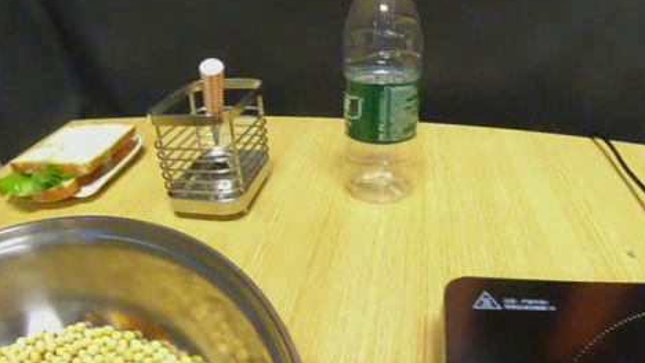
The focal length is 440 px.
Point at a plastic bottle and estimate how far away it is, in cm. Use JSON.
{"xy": [384, 36], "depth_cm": 30.4}
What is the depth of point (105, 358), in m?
0.20
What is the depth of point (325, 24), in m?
0.54
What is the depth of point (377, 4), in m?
0.29
